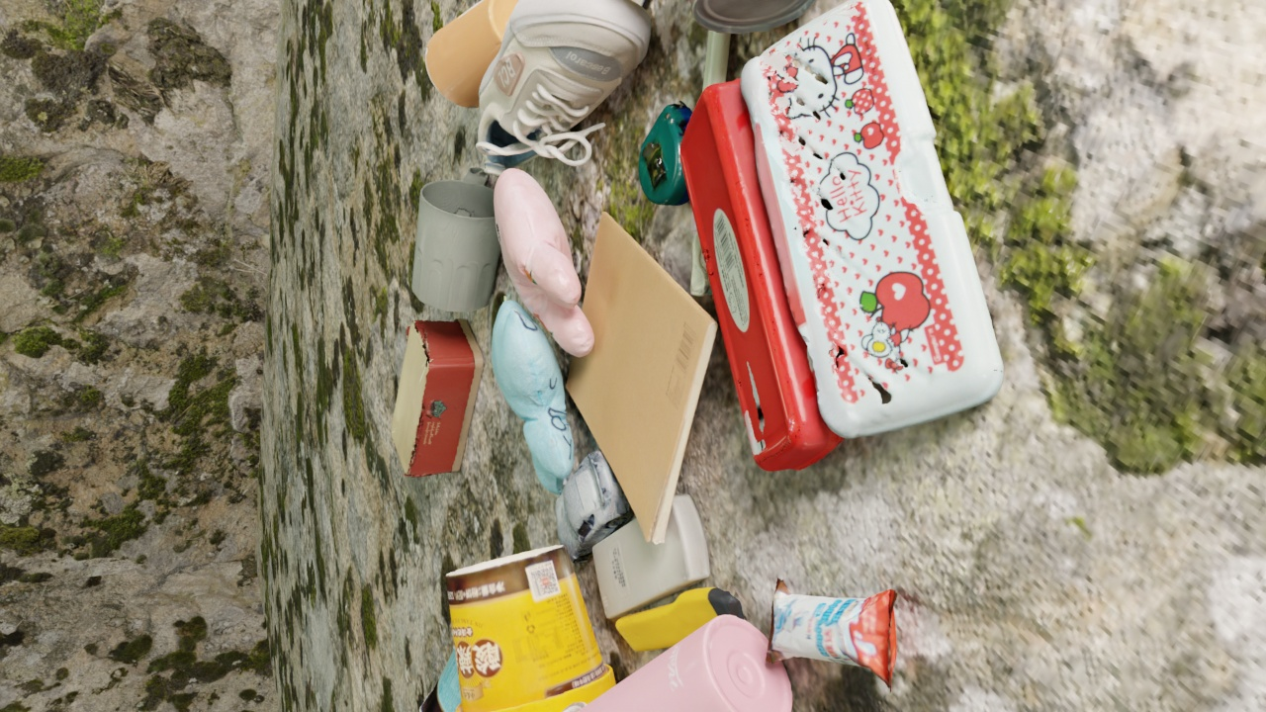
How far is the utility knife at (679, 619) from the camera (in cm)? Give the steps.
Opposite edges: (623, 639), (736, 597)
True size across the view ~ 7.8 cm
Size in the image = sqrt((736 - 623)**2 + (639 - 597)**2) = 121 px
Focal length ~ 910 px
Depth = focal length * true size / size in the image = 910 * 7.8 / 121 = 58.7 cm
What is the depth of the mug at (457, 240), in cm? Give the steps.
Opposite edges: (472, 168), (458, 313)
True size across the view ~ 14.2 cm
Size in the image = sqrt((472 - 458)**2 + (313 - 168)**2) = 146 px
Depth = focal length * true size / size in the image = 910 * 14.2 / 146 = 88.5 cm
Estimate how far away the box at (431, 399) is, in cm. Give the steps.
Opposite edges: (450, 321), (422, 476)
True size across the view ~ 17.2 cm
Size in the image = sqrt((450 - 422)**2 + (476 - 321)**2) = 158 px
Depth = focal length * true size / size in the image = 910 * 17.2 / 158 = 99.1 cm
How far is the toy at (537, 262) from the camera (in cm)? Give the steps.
Opposite edges: (518, 169), (571, 355)
True size across the view ~ 14.7 cm
Size in the image = sqrt((571 - 518)**2 + (355 - 169)**2) = 193 px
Depth = focal length * true size / size in the image = 910 * 14.7 / 193 = 69.3 cm
